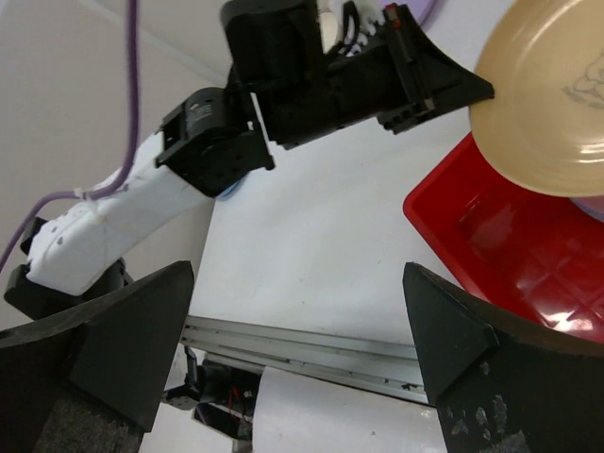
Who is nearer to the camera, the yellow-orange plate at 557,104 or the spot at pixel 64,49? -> The yellow-orange plate at 557,104
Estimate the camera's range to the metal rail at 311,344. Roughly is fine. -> 23 inches
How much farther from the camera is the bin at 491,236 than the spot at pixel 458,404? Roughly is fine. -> 13 inches
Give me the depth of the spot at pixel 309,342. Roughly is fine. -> 23 inches
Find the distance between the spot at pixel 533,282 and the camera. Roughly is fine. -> 15 inches
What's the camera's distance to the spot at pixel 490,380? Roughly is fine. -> 3 inches
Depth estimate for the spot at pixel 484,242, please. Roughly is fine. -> 17 inches
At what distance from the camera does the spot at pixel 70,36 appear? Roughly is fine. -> 34 inches
